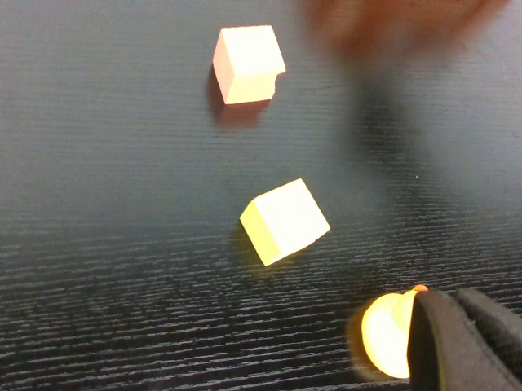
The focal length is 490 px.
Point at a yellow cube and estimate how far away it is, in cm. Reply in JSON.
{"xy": [283, 220], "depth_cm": 29.5}
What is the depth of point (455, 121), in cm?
41.4
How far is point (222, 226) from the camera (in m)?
0.32
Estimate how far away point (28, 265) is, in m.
0.28
